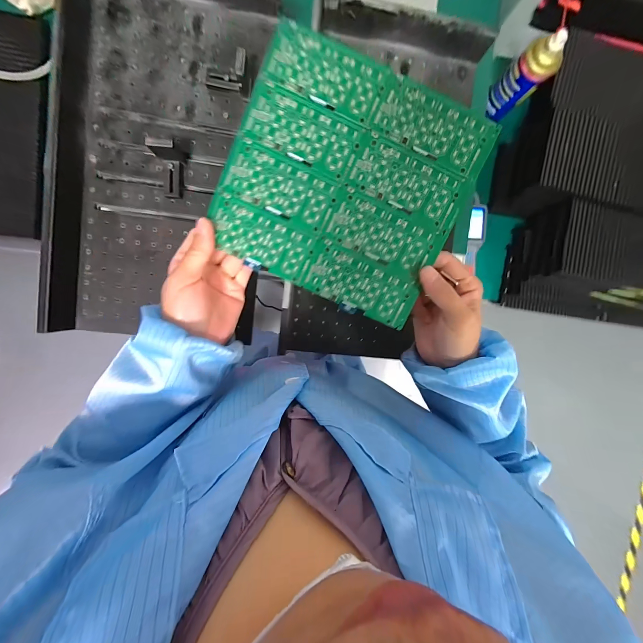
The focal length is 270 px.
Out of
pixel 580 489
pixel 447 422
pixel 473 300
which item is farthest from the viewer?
pixel 580 489

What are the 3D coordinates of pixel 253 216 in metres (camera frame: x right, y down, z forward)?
(-0.060, -0.093, 0.242)

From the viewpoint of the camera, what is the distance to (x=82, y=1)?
31.8 centimetres

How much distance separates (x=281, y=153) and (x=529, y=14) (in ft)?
2.724

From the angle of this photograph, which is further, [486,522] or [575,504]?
[575,504]

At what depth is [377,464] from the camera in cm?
20.1

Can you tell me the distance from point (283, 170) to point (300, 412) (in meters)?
0.209

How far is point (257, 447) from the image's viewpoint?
0.637 ft

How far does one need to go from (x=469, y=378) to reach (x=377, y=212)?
180mm

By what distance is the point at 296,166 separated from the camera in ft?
0.772

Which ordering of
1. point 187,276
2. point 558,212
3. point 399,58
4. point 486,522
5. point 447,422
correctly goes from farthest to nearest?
1. point 558,212
2. point 399,58
3. point 447,422
4. point 187,276
5. point 486,522

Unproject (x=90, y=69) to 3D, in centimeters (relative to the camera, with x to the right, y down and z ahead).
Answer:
(-28.6, -31.3, 33.9)

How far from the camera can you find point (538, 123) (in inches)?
24.09

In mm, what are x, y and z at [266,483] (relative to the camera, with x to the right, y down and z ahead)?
(-38, 113, 191)

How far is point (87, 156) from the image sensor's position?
351mm

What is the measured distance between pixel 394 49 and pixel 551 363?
1863mm

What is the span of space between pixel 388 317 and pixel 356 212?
100mm

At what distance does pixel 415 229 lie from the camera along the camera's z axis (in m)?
0.244

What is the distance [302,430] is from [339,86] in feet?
0.936

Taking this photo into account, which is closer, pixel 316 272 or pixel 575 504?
pixel 316 272

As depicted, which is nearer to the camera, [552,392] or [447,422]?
[447,422]

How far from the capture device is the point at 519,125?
61.2 centimetres

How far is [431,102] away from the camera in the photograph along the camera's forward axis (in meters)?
0.229
